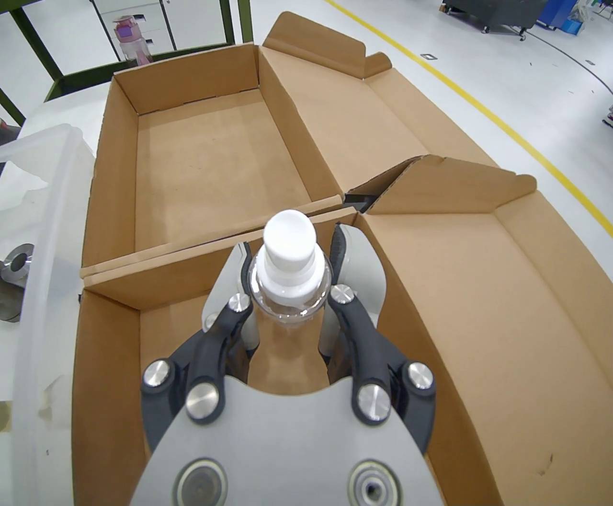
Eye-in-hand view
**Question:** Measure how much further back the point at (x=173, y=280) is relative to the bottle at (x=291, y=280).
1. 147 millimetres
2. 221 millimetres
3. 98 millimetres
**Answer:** 3

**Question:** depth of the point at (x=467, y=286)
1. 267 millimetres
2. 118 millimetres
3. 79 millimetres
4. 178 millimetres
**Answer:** 4

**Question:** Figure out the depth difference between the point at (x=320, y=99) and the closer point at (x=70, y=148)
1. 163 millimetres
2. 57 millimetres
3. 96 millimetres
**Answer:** 3

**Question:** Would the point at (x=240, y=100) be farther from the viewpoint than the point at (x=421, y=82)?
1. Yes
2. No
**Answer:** 2

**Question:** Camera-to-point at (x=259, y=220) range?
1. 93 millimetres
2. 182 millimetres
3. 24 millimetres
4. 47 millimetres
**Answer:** 2

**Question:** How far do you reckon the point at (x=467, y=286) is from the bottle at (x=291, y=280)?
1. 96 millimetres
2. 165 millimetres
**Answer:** 2

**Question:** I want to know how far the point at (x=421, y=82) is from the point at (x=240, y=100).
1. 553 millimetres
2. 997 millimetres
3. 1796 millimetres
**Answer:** 3

